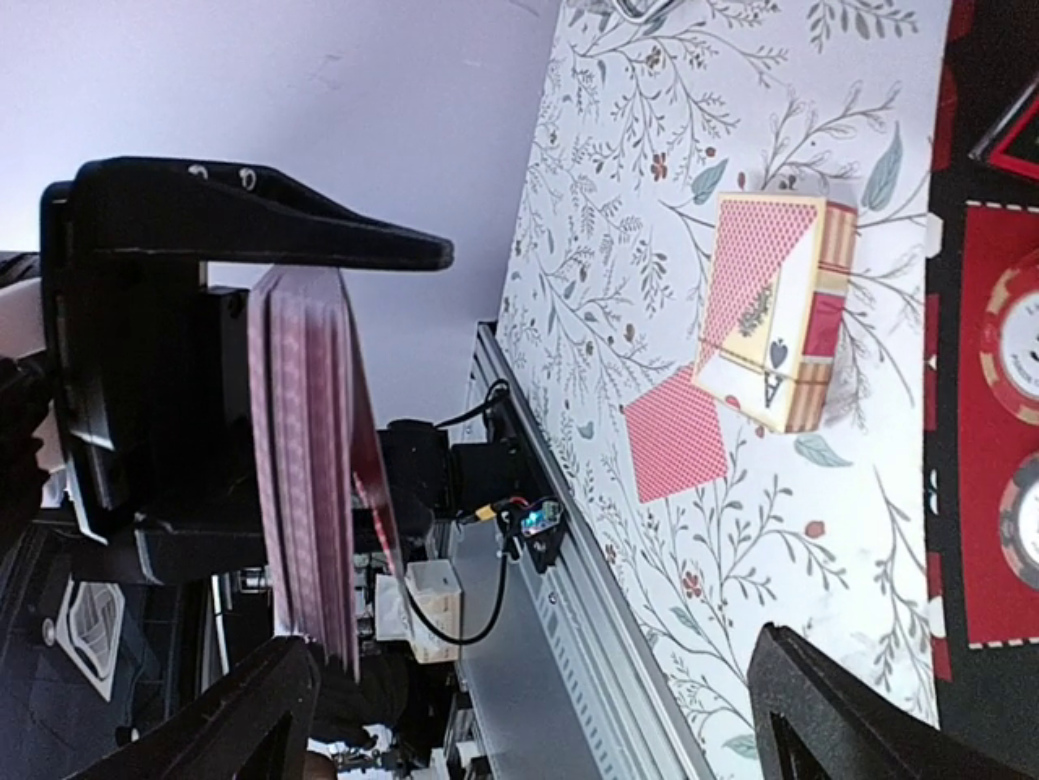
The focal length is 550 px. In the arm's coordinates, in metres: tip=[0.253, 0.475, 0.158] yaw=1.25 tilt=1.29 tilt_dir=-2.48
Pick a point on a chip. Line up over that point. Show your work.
Chip: pixel (1004, 332)
Where the gripper would land: (943, 554)
Offset right in the picture ≈ 0.037 m
Offset up in the picture ≈ 0.065 m
Picture right, in the arm's axes = (cos(yaw), sin(yaw)) = (cos(1.25), sin(1.25)) = (0.315, 0.949)
Picture up, in the arm's axes = (-sin(yaw), cos(yaw)) = (-0.949, 0.315)
Move = offset right · picture right + offset up · picture up = 0.037 · (0.315, 0.949) + 0.065 · (-0.949, 0.315) = (-0.050, 0.056) m
Goal = tip + move = (0.253, 0.475) + (-0.050, 0.056) = (0.203, 0.531) m
Distance to move = √((-0.050)² + 0.056²) = 0.075 m
Lined up to begin with (within 0.02 m)? 0.075 ≥ 0.02, so no
